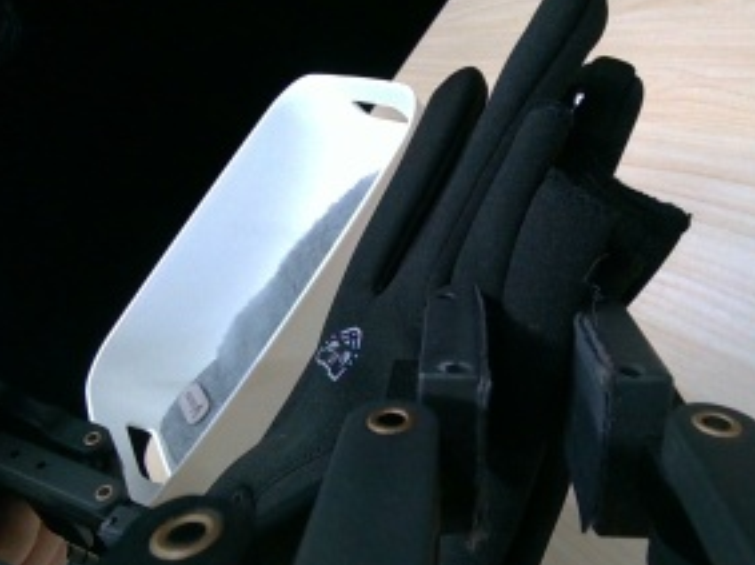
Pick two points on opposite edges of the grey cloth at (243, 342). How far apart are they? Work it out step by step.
Actual size ≈ 24.8 cm
Edge pixels: (165, 449), (362, 180)
Size in pixels = √((362 − 165)² + (449 − 180)²) = 333 px
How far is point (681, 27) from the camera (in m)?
0.349
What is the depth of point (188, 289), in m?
0.442
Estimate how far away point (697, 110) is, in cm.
31.1
